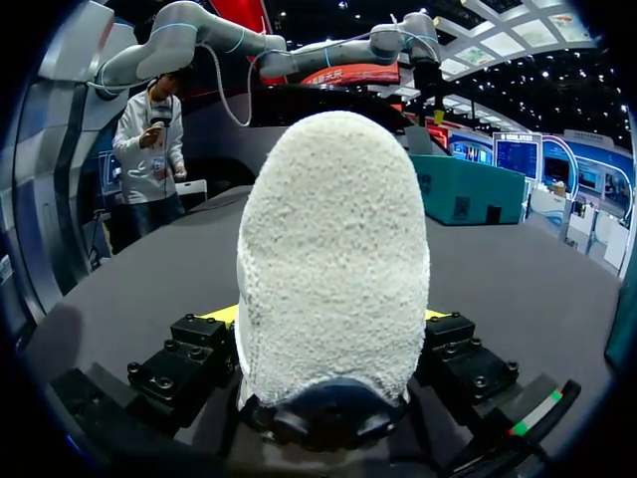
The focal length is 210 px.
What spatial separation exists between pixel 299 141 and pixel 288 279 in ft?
0.119

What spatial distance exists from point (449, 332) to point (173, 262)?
11.98 inches

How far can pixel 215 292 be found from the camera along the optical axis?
0.607 ft

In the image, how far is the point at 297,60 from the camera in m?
0.517

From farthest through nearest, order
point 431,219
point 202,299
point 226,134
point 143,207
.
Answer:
point 226,134, point 143,207, point 431,219, point 202,299

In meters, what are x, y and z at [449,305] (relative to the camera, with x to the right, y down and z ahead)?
(0.118, 0.071, 0.162)

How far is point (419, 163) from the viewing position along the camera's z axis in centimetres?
47.7

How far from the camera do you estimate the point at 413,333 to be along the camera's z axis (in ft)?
0.172

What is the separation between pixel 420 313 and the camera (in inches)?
2.14

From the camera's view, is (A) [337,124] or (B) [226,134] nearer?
(A) [337,124]

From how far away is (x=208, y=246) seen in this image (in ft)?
0.945

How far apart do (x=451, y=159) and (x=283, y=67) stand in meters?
0.581

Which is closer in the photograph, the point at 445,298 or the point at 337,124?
the point at 337,124

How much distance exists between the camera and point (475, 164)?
13.34 inches

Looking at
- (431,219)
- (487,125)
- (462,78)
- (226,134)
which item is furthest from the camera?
(487,125)

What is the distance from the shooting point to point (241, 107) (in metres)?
2.215

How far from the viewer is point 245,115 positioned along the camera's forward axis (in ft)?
7.412

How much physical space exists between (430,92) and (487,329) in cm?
56.1

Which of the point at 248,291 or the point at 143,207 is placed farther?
the point at 143,207

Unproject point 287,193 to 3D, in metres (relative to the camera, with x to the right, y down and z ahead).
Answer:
(-0.009, -0.009, 0.053)

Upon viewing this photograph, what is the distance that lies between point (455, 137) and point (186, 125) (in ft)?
21.206

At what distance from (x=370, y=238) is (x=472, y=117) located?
733.7cm

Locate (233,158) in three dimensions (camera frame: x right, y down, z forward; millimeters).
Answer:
(-1136, -892, 2402)
